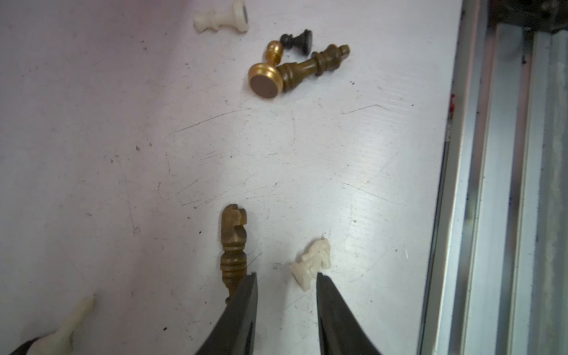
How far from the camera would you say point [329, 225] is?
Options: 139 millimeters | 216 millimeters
139 millimeters
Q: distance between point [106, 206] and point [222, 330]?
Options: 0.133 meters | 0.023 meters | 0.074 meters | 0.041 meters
0.133 meters
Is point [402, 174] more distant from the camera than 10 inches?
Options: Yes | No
No
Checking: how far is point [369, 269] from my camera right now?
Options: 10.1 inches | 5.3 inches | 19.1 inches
5.3 inches
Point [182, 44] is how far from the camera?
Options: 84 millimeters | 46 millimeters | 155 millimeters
155 millimeters
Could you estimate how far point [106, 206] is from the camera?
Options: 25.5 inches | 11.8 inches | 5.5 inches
5.5 inches
